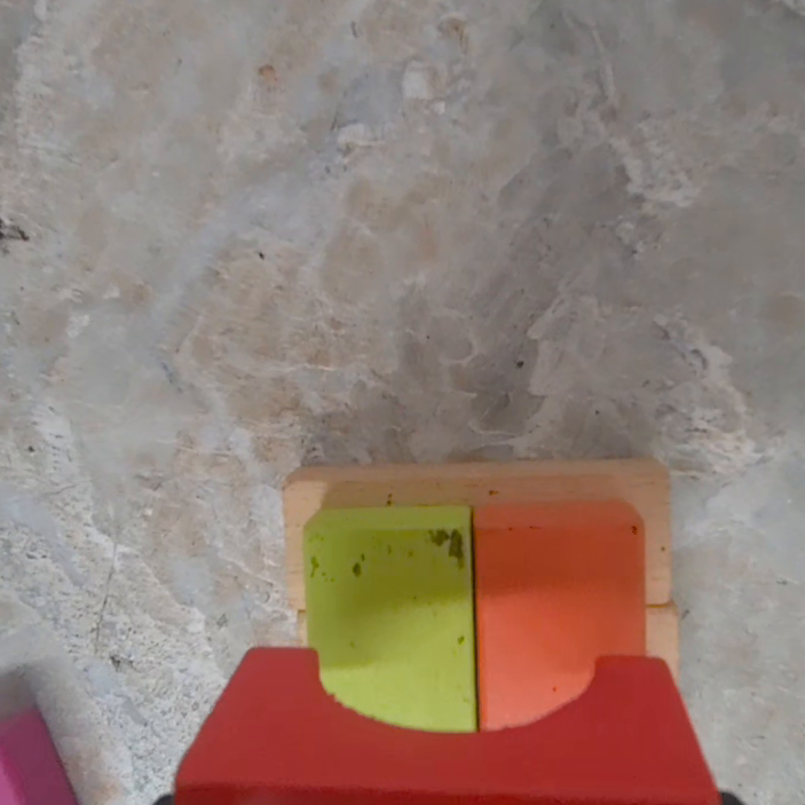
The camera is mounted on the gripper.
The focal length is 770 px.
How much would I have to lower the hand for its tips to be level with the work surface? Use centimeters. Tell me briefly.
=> To bring its tips level with the work surface, the hand must descend 7.3 cm.
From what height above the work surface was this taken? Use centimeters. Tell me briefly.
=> The camera is 16.1 cm above the work surface.
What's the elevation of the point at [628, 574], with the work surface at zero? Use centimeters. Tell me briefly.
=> Relative to the work surface, the height of the point at [628, 574] is 3.0 cm.
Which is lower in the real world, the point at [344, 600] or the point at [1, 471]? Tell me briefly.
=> Of the point at [344, 600] and the point at [1, 471], the point at [1, 471] is lower.
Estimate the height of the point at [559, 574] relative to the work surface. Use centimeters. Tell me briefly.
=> Measured up from the work surface, the point at [559, 574] is at 3.0 cm.
